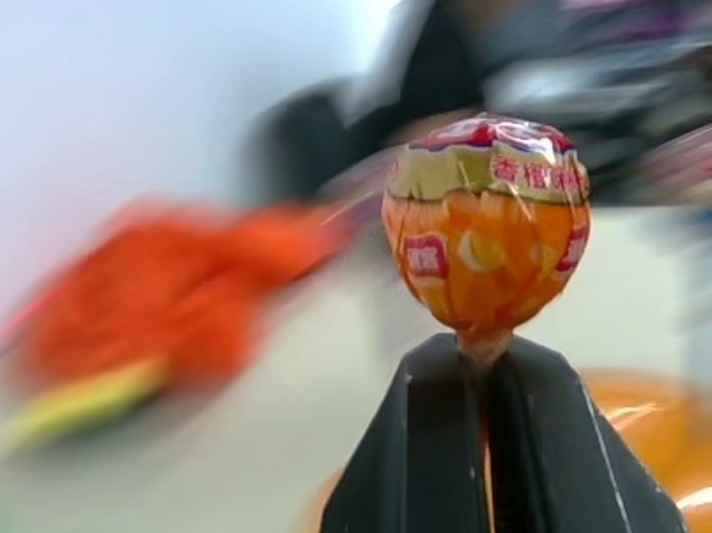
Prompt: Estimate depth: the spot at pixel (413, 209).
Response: About 0.083m.

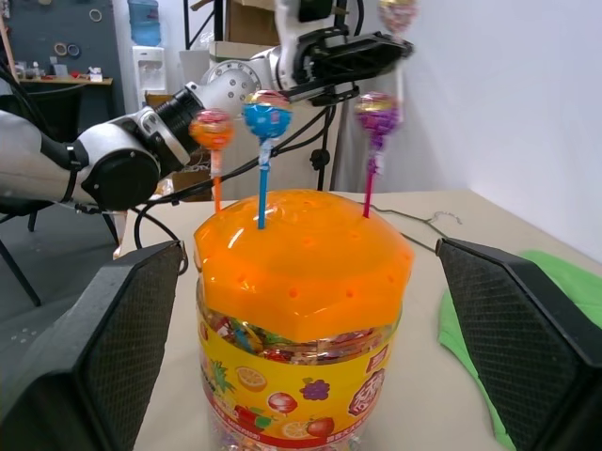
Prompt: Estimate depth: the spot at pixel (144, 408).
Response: About 0.075m.

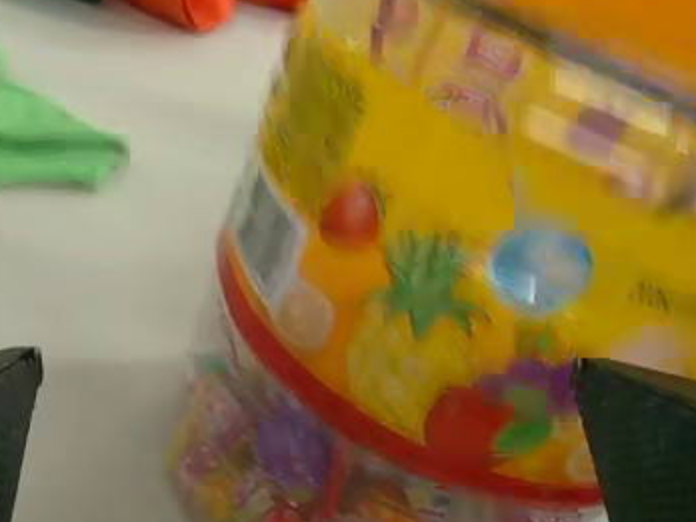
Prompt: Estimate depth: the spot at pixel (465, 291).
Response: About 0.161m.

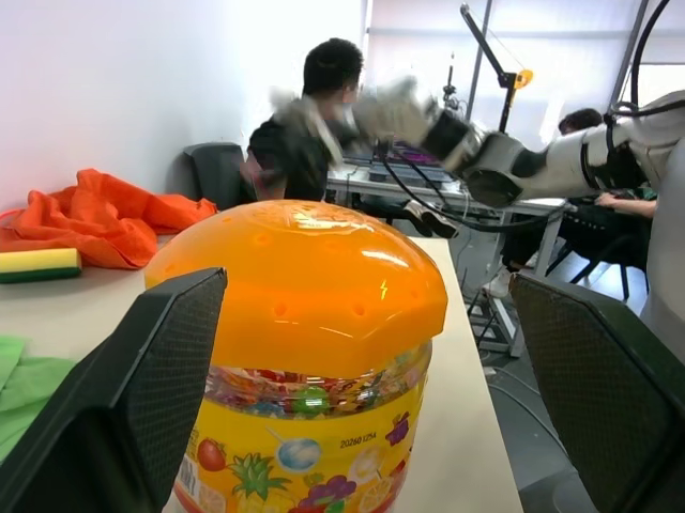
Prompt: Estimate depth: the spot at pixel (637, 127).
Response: About 0.364m.

